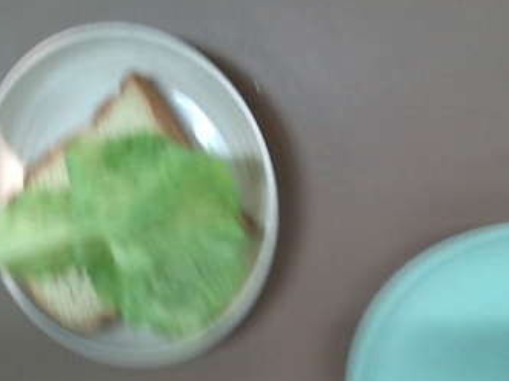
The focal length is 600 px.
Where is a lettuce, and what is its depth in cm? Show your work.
Location: (146, 217)
Opposite edges: (10, 202), (249, 255)
Size in the image = √((249 - 10)² + (255 - 202)²) = 245 px
Physical size ≈ 14.6 cm
Distance = focal length × physical size / size in the image = 600 × 14.6 / 245 = 35.8 cm
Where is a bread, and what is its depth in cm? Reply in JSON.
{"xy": [68, 297], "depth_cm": 37.1}
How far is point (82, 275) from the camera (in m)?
0.367
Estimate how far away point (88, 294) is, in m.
0.368
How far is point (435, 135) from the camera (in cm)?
32.8
